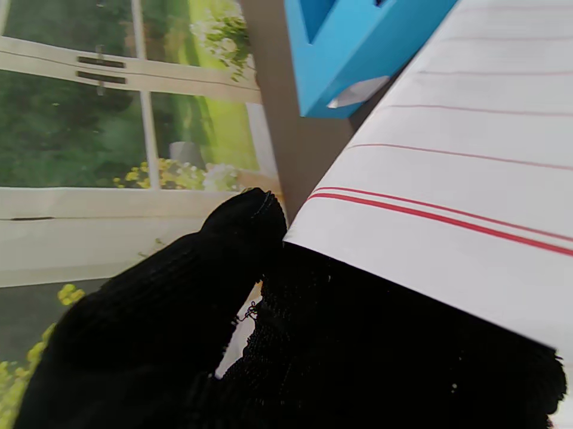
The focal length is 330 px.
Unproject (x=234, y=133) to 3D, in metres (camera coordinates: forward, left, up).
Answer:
(0.592, 0.090, 0.143)

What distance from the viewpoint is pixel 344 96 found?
1.029 ft

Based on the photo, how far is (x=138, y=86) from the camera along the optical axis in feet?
1.83

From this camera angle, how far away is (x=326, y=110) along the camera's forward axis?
339 mm

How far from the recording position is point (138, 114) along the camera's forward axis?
0.53 metres

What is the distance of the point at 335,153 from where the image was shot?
0.39 meters

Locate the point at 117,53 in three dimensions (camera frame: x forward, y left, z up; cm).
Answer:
(57.0, 28.0, 26.7)

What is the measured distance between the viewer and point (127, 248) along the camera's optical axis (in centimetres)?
43.6

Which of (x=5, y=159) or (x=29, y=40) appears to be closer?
(x=5, y=159)

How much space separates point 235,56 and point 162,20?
0.472ft

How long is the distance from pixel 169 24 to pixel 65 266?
0.49 m

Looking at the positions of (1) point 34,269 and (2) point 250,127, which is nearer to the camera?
(1) point 34,269

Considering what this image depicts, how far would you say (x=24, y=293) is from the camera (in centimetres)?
37.2

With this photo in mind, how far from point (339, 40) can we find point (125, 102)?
15.81 inches

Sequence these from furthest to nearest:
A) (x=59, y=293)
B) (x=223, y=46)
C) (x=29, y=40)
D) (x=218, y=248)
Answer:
(x=223, y=46) > (x=29, y=40) > (x=59, y=293) > (x=218, y=248)

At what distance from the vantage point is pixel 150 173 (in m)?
0.50

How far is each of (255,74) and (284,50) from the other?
0.511 feet

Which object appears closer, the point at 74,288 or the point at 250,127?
the point at 74,288

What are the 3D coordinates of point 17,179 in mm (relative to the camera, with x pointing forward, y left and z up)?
(428, 335, 44)

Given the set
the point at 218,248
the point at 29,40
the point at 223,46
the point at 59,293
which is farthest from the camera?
the point at 223,46

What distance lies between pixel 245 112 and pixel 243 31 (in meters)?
0.21

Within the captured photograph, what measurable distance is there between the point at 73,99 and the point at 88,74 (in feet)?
0.19

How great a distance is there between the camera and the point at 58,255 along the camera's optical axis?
15.88 inches
